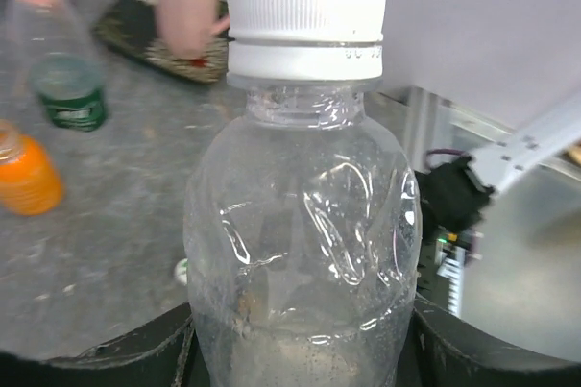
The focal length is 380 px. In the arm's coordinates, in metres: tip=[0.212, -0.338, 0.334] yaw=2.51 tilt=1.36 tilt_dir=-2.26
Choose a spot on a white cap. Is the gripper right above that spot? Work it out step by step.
White cap: at (289, 38)
Going straight down, the gripper lands at: (308, 278)
Error right in the picture ≈ -0.028 m
Error up in the picture ≈ 0.006 m
Picture right, in the arm's axes = (cos(yaw), sin(yaw)) = (cos(2.51), sin(2.51)) = (-0.807, 0.590)
Picture up, in the arm's axes = (-sin(yaw), cos(yaw)) = (-0.590, -0.807)
Move = error right × picture right + error up × picture up = -0.028 × (-0.807, 0.590) + 0.006 × (-0.590, -0.807) = (0.019, -0.021) m
New position = tip + move = (0.212, -0.338) + (0.019, -0.021) = (0.231, -0.359) m
Length of the move = √(0.019² + (-0.021)²) = 0.028 m
Lined up (within 0.02 m)? 0.028 ≥ 0.02, so no
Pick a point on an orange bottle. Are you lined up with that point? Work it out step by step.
Orange bottle: at (31, 184)
Going straight down, the gripper lands at: (308, 278)
Error right in the picture ≈ -0.235 m
Error up in the picture ≈ 0.166 m
Picture right, in the arm's axes = (cos(yaw), sin(yaw)) = (cos(2.51), sin(2.51)) = (-0.807, 0.590)
Picture up, in the arm's axes = (-sin(yaw), cos(yaw)) = (-0.590, -0.807)
Move = error right × picture right + error up × picture up = -0.235 × (-0.807, 0.590) + 0.166 × (-0.590, -0.807) = (0.092, -0.273) m
New position = tip + move = (0.212, -0.338) + (0.092, -0.273) = (0.304, -0.611) m
Length of the move = √(0.092² + (-0.273)²) = 0.288 m
Lined up (within 0.02 m)? 0.288 ≥ 0.02, so no
